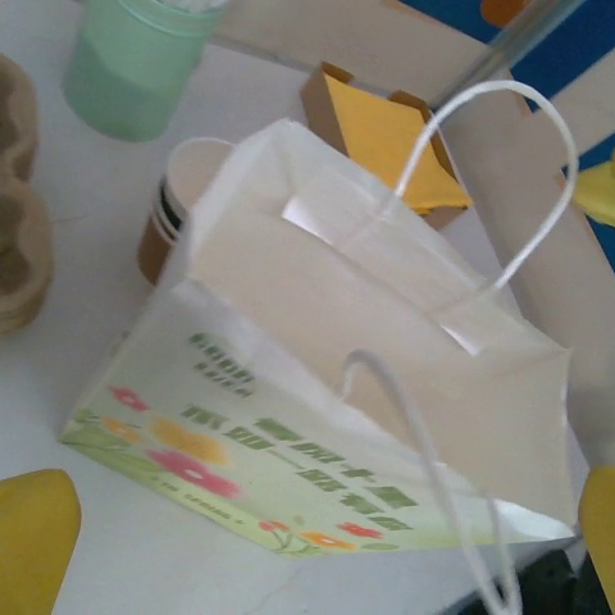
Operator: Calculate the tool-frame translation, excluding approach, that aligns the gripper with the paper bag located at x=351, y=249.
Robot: Right: 1.5 centimetres, down: 2.1 centimetres
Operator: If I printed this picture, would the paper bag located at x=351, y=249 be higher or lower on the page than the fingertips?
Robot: Higher
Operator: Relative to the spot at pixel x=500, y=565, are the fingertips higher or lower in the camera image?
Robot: Higher
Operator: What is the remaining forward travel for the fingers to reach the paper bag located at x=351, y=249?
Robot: 19.9 centimetres
